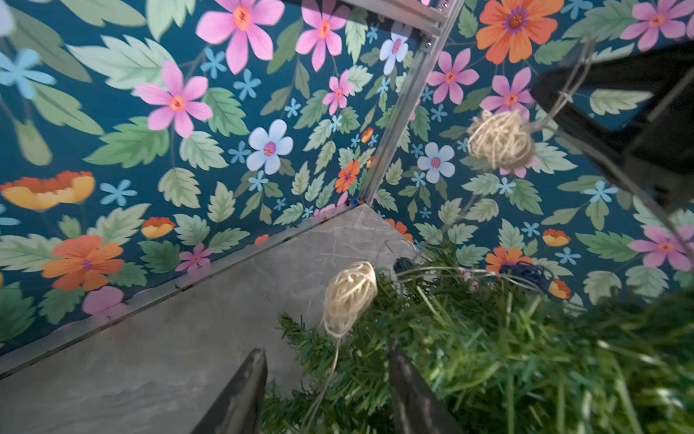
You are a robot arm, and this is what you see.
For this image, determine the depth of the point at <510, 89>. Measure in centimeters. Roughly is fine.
50 centimeters.
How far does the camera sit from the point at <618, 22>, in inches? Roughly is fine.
16 inches.
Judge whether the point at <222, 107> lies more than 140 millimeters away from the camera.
Yep.
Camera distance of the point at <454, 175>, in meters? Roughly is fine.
0.61 meters.
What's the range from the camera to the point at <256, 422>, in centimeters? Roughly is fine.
8 centimeters.
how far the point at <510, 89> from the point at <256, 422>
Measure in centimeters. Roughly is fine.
61 centimeters.
